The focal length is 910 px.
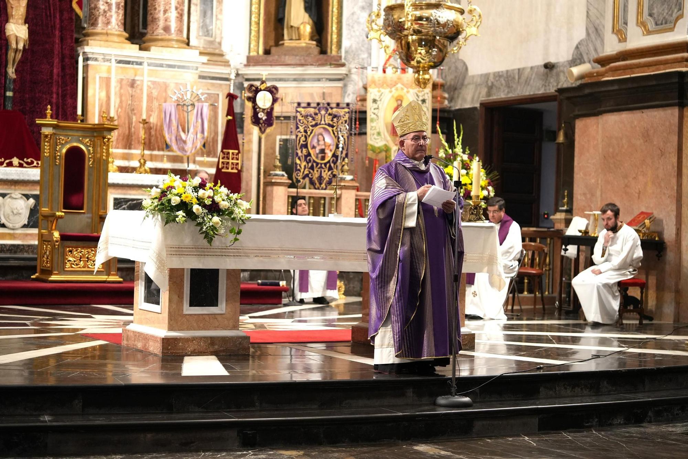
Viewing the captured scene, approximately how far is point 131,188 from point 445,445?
7.77 meters

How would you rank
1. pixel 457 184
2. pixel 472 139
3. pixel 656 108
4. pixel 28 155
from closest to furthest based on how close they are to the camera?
pixel 457 184 → pixel 656 108 → pixel 28 155 → pixel 472 139

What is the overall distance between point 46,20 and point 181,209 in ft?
28.9

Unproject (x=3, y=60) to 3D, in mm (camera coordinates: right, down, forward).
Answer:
(-5024, -2498, 13375)

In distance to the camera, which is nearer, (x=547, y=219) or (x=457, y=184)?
(x=457, y=184)

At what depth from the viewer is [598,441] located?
5438mm

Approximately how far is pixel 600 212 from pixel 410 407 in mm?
5389

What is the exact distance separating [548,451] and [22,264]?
7.63 m

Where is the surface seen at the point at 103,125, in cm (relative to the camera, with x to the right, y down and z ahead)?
(-294, -127, 1107)

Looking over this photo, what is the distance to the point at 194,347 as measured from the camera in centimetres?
646

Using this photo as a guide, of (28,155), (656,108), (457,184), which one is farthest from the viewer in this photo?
(28,155)

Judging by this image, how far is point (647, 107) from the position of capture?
10.5 m

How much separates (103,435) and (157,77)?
9.94m

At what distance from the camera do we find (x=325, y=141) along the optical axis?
13227mm

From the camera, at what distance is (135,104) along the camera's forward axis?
13844mm

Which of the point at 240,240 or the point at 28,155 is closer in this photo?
the point at 240,240

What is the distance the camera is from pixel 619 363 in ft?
21.7

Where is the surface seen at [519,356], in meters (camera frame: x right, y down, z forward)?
(1.34, 0.97, 6.91)

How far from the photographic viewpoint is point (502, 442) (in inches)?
210

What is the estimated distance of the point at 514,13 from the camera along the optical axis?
46.6 feet

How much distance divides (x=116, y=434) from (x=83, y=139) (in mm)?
6978

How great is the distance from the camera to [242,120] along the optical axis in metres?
14.7

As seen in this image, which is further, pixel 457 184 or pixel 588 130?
pixel 588 130
